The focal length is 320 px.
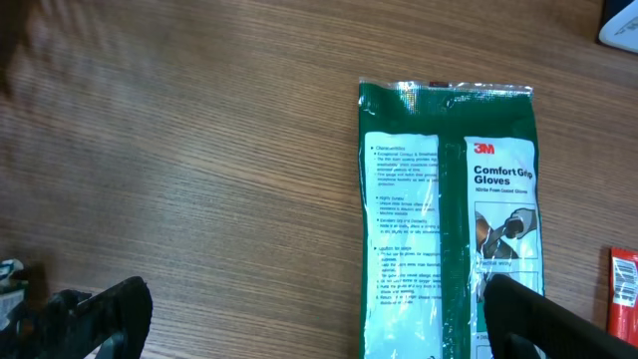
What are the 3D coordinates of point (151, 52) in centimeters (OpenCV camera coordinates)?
(-12.7, -9.6, 24.0)

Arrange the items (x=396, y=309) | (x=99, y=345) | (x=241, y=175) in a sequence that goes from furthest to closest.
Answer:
(x=241, y=175) → (x=396, y=309) → (x=99, y=345)

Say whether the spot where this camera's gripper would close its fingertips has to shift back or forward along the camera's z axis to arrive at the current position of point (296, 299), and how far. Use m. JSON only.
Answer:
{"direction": "forward", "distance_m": 0.129}

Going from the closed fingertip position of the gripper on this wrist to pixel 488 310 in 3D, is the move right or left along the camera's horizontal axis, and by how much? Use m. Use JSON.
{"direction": "right", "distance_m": 0.048}

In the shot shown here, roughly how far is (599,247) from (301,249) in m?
0.224

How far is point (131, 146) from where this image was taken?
231 mm

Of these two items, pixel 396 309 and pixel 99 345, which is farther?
pixel 396 309

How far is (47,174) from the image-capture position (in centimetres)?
22.5

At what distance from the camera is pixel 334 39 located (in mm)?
250

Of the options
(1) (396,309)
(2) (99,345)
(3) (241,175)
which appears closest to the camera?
(2) (99,345)

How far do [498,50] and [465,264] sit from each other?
6.76 inches

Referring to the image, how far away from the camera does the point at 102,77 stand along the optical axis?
236 millimetres

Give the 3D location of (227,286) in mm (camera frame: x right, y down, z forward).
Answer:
(-64, 73, 223)

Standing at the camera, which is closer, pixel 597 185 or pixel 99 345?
pixel 99 345

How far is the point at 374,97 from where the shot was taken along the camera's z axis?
0.795 ft

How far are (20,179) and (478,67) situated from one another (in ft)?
1.138

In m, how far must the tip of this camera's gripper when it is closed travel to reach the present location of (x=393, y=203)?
0.139

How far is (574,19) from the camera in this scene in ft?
0.865

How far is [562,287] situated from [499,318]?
20.5 cm

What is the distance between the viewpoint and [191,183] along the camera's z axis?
9.06 inches

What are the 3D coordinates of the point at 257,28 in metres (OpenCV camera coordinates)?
(-0.048, -0.117, 0.248)

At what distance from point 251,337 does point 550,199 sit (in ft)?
0.794

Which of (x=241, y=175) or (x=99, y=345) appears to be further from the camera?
(x=241, y=175)

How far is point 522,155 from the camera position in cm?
23.5

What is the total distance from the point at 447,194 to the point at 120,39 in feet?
0.870

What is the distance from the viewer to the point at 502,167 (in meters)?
0.230

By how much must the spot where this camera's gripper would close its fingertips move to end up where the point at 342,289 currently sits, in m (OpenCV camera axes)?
(0.016, 0.043, 0.132)
